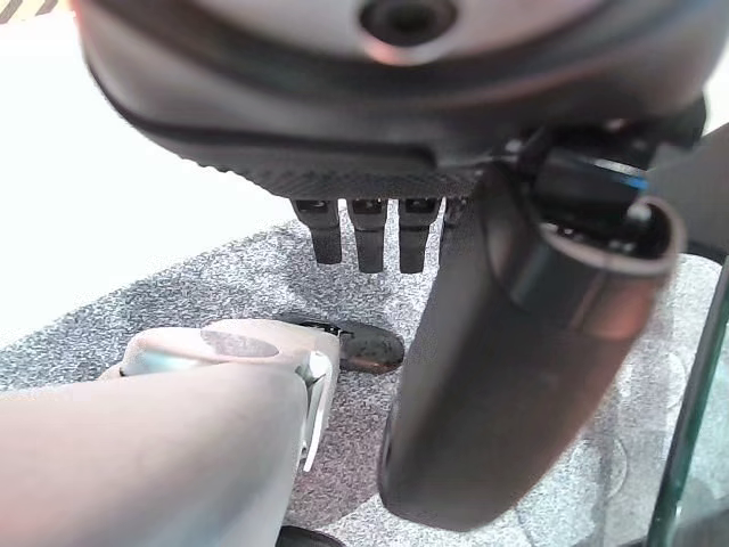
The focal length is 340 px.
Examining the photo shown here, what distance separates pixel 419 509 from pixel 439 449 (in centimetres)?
2.7

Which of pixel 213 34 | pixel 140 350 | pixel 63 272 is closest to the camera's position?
pixel 213 34

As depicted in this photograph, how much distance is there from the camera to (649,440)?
57.1 cm

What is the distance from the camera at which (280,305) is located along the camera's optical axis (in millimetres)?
478

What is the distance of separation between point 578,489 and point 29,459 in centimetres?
66.5

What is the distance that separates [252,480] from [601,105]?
12.7cm

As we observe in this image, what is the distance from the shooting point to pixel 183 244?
1.526 ft

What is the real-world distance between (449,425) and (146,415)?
0.080 meters

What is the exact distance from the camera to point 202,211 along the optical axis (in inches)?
18.59

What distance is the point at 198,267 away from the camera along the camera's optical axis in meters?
0.466

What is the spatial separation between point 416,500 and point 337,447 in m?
0.429

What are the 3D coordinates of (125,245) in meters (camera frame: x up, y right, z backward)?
(0.056, -0.333, -0.454)

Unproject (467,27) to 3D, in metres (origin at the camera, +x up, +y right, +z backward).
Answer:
(0.032, 0.011, -0.043)

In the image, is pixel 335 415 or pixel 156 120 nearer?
pixel 156 120

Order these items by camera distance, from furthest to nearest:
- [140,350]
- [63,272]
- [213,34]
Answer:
[63,272]
[140,350]
[213,34]

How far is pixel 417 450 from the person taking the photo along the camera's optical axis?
0.259 ft

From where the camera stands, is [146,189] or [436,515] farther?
[146,189]

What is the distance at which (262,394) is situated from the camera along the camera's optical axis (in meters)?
0.145

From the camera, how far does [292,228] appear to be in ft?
1.606

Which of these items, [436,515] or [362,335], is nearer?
[436,515]

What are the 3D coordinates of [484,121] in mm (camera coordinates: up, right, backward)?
(25, 15, -51)

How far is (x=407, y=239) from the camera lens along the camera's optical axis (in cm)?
18.1

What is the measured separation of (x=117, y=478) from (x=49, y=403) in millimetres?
30
